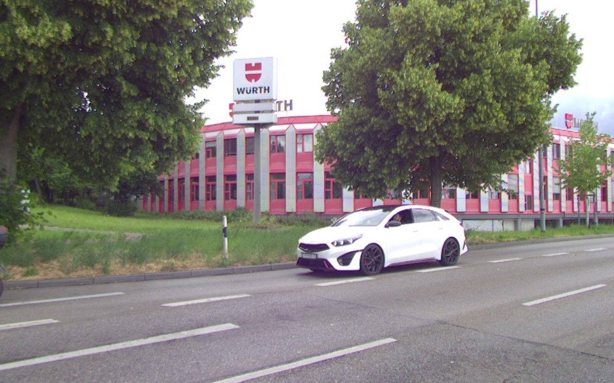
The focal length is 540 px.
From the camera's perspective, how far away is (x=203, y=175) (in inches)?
1741

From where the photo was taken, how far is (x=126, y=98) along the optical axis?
1136 centimetres

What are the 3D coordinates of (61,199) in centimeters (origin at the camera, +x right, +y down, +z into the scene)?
(-2606, 85, 5616)

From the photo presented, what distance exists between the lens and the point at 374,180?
1892 cm

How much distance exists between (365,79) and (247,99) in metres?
9.80

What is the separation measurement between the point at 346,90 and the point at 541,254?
32.7ft

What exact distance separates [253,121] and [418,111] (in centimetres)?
1275

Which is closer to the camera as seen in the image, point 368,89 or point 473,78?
point 473,78

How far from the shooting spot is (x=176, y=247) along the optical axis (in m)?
12.9

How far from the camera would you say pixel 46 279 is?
1006 cm

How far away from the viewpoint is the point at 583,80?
1956 cm

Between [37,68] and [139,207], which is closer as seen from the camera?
[37,68]

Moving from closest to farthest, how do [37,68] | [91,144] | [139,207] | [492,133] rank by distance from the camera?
[37,68], [91,144], [492,133], [139,207]

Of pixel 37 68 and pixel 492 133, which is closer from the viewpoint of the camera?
pixel 37 68

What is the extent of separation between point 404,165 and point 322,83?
5.85 metres

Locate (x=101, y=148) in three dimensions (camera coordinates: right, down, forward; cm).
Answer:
(-474, -94, 1223)

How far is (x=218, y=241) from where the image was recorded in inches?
543

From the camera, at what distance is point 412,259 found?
38.3 ft

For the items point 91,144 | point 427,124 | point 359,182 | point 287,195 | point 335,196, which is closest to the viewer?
point 91,144

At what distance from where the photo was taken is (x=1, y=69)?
33.0ft

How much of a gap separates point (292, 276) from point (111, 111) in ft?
16.9

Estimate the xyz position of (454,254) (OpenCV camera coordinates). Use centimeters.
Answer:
(334, 137, 1246)

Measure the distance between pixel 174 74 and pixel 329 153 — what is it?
410 inches
